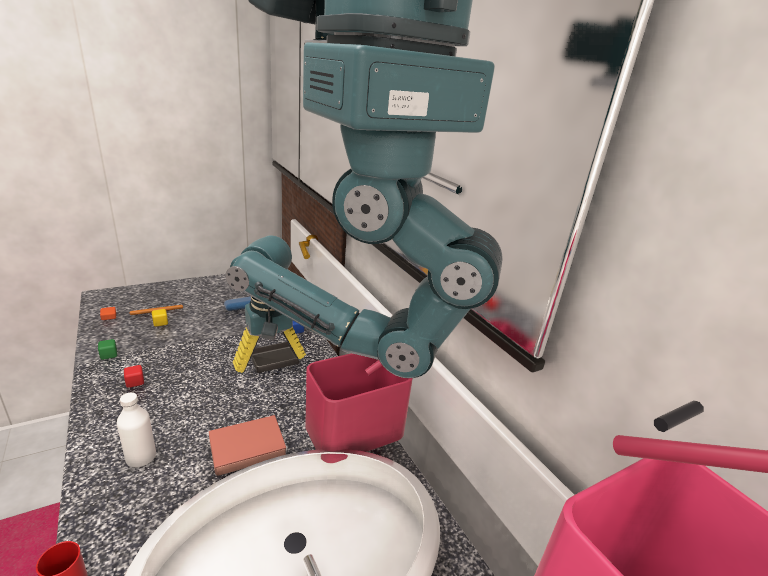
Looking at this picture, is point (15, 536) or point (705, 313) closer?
point (705, 313)

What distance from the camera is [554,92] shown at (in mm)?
745

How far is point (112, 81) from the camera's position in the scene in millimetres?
1807

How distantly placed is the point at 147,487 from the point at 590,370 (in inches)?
40.92

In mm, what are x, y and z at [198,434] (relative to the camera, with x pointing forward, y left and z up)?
(1226, 514, -406)

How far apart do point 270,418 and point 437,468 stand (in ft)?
1.754

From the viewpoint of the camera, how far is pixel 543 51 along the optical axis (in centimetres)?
75.2

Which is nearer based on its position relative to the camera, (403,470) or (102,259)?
(403,470)

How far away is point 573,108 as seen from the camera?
0.718 metres

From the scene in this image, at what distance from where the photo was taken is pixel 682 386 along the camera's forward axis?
2.245 ft

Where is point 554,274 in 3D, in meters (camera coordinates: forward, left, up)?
(0.799, -0.308, 0.024)

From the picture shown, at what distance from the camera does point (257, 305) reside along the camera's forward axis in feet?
2.638

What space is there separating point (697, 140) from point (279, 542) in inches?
42.30

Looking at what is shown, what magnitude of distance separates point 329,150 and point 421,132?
1.135 meters

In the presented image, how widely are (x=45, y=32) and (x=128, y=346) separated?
1220mm

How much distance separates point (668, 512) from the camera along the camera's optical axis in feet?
1.863

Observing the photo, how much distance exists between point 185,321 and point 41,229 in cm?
83.4

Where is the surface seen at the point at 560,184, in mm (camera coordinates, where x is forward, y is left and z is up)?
(760, -304, 178)

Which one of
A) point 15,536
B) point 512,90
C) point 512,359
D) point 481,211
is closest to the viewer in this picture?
point 512,90

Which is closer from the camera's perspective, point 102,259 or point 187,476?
point 187,476

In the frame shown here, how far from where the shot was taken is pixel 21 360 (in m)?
2.107

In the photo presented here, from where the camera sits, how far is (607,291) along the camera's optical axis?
77.3 cm

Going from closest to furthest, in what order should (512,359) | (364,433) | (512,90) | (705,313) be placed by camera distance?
(705,313)
(512,90)
(512,359)
(364,433)
